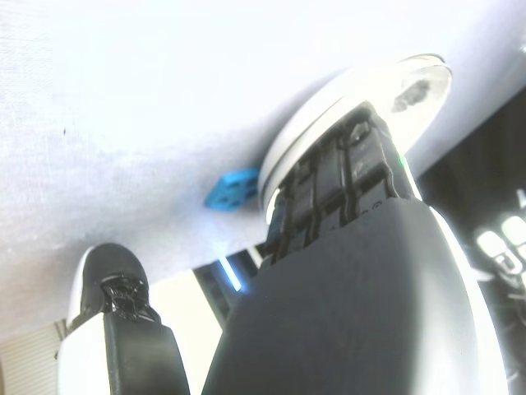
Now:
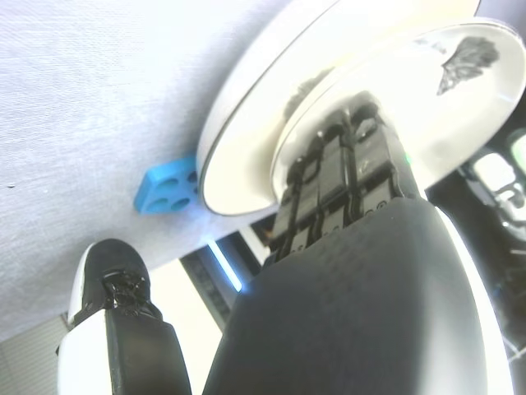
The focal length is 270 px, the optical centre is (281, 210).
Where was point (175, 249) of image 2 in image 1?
[210, 253]
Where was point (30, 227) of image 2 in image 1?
[146, 205]
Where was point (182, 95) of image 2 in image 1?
[259, 127]
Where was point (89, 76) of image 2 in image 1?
[221, 111]
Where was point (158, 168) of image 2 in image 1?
[231, 173]
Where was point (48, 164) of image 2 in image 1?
[179, 161]
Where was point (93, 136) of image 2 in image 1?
[207, 146]
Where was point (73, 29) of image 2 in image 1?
[226, 87]
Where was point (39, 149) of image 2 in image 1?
[180, 150]
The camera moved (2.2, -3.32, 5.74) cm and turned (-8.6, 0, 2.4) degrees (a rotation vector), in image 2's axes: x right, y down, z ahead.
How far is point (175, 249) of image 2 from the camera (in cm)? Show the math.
Same point in image 1: (210, 253)
Lens distortion: small
Without the rotation = (210, 253) rotated by (8.6, 0, -2.4) degrees = (212, 215)
Disparity in x = 212 - 175 = 37 px
Pixels from centre = 212 - 281 = -69 px
Depth = (focal length × move right - pixels from centre × move ahead) / disparity = (270 × 2.2 - (-69) × 5.74) / 37 = (594 - (-396.06)) / 37 = 990.06 / 37 = 26.8 cm
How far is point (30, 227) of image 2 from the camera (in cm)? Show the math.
Same point in image 1: (146, 205)
Lens distortion: small
Without the rotation = (146, 205) rotated by (8.6, 0, -2.4) degrees = (143, 170)
Disparity in x = 143 - 30 = 113 px
Pixels from centre = 143 - 281 = -138 px
Depth = (focal length × move right - pixels from centre × move ahead) / disparity = (270 × 2.2 - (-138) × 5.74) / 113 = (594 - (-792.12)) / 113 = 1386.12 / 113 = 12.3 cm
